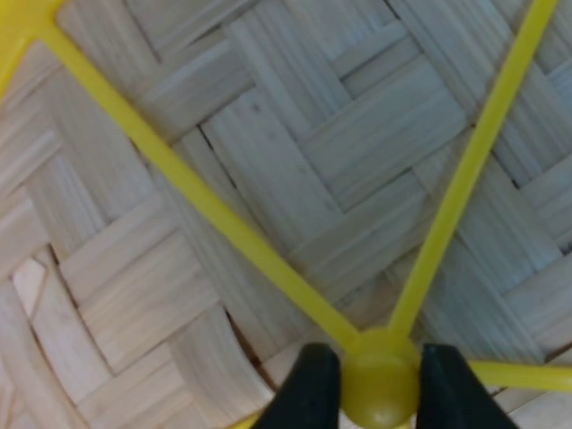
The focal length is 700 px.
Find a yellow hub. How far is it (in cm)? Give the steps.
Pixel: (379, 395)
Endpoints: (342, 379), (419, 380)
Size in the image = √((419 - 342)² + (380 - 379)²) = 77 px
True size ≈ 1.2 cm
Depth = focal length · true size / size in the image = 700 · 1.2 / 77 = 10.9 cm
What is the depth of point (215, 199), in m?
0.12
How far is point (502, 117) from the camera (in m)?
0.12
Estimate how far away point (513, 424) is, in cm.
8.9
